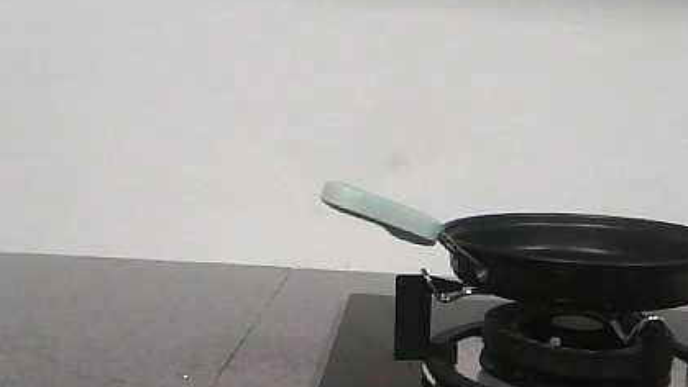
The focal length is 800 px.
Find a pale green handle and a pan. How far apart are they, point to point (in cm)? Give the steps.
Pale green handle: at (406, 222), depth ≈ 39.5 cm
Pan: at (588, 246), depth ≈ 52.6 cm
Gap in the image plane ≈ 11.7 cm
Depth gap = 52.6 - 39.5 = 13.1 cm
Straight-line distance = √(gap in the image plane² + depth gap²) = √(11.7² + 13.1²) = 17.6 cm
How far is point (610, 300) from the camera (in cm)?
39.1
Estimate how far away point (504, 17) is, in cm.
68.3
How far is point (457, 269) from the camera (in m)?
0.43
